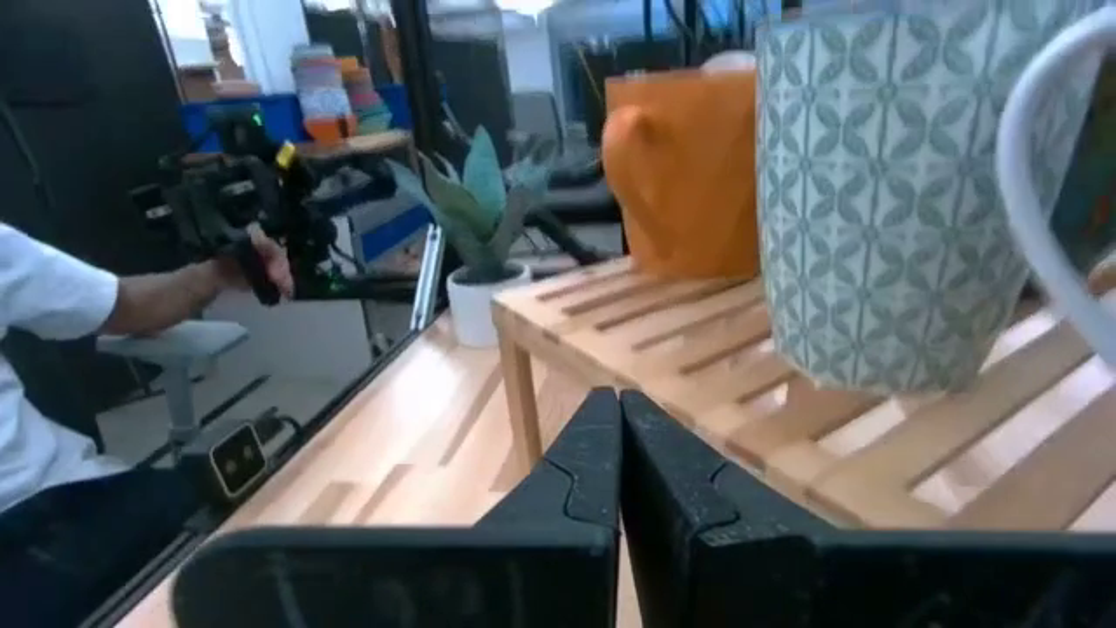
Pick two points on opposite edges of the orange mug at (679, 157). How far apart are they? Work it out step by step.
True size ≈ 10.1 cm
Edge pixels: (677, 72), (682, 278)
Size in pixels = √((682 - 677)² + (278 - 72)²) = 206 px
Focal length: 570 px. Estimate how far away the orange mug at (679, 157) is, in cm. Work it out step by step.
Distance from the camera = focal length · true size / size in pixels = 570 · 10.1 / 206 = 27.9 cm
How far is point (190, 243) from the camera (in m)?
0.754
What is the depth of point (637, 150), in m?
0.253
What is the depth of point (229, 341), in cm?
91.2
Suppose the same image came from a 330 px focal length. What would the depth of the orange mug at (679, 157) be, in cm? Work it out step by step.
Distance from the camera = focal length · true size / size in pixels = 330 · 10.1 / 206 = 16.2 cm
